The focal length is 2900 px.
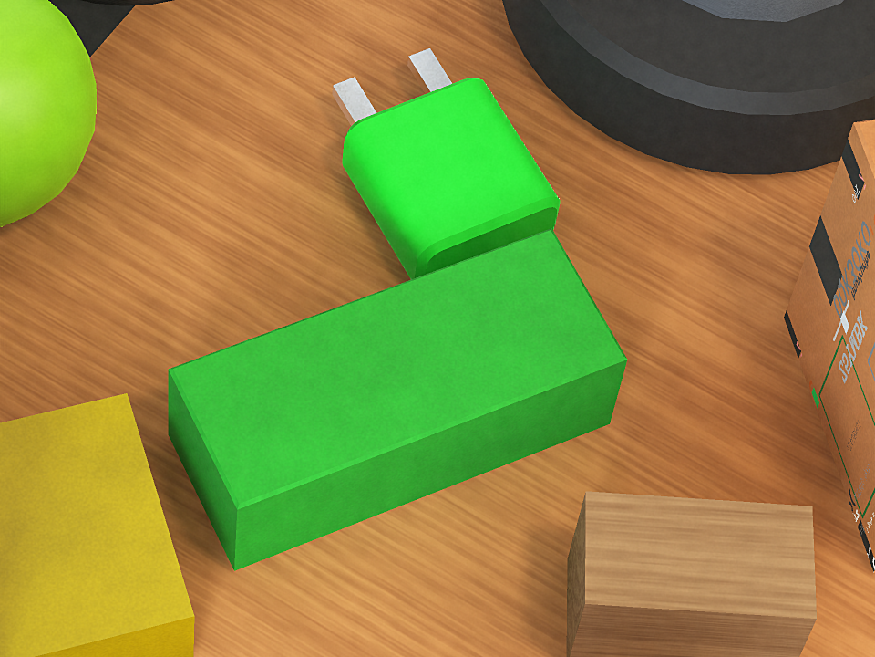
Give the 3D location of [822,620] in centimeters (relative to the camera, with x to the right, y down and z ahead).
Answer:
(9.2, 6.9, 69.1)

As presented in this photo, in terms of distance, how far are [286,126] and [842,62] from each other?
14.4 cm

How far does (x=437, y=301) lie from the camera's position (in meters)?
0.688

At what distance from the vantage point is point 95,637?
0.646 meters

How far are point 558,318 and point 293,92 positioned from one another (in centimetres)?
11.2

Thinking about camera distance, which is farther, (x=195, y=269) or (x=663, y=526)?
(x=195, y=269)

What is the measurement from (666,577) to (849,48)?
0.159 meters

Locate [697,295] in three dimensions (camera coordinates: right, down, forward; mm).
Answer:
(66, -8, 735)

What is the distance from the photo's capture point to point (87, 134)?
707 millimetres

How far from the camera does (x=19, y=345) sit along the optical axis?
2.334 ft

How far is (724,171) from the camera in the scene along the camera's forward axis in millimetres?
749

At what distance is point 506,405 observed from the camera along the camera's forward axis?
67.6cm

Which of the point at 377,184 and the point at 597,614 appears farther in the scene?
the point at 377,184

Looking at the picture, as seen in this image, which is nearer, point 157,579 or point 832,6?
point 157,579

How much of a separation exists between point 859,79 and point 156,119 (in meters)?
0.180

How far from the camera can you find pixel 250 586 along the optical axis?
683 mm

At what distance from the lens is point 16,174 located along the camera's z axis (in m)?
0.691

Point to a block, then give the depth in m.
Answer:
(393, 397), 0.674 m
